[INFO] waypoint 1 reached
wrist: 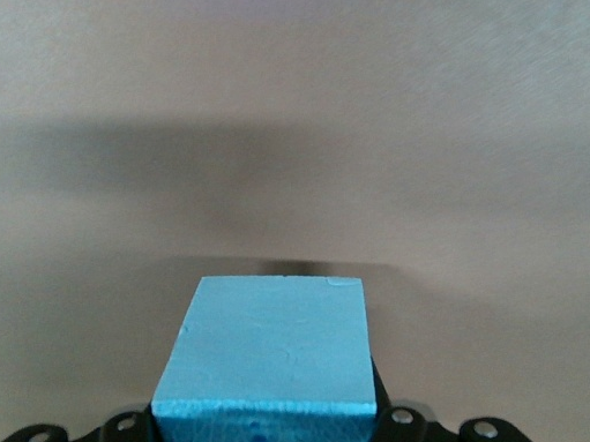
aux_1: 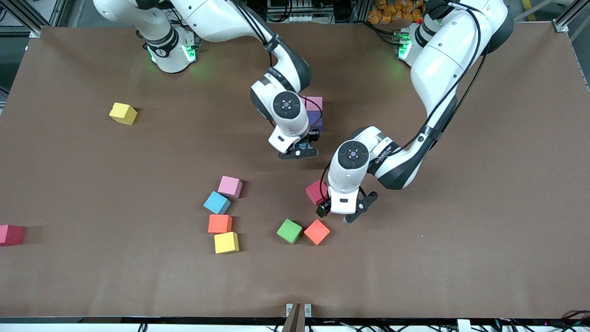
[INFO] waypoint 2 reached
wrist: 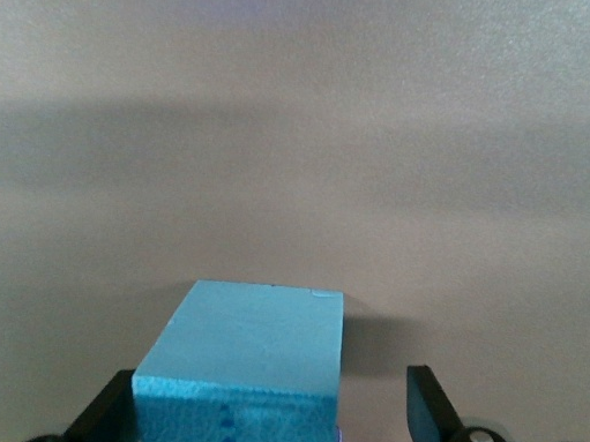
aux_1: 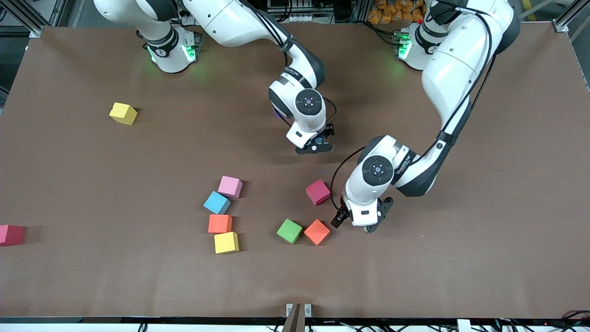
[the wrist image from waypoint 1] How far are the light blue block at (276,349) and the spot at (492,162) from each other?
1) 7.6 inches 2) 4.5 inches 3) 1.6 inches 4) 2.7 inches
2

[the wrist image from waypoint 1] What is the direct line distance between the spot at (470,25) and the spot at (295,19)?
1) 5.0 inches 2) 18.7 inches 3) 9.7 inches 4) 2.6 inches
4

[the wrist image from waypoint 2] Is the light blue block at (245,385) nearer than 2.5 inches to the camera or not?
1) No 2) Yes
1

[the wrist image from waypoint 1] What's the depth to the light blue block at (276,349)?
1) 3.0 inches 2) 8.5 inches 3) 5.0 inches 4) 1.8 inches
3

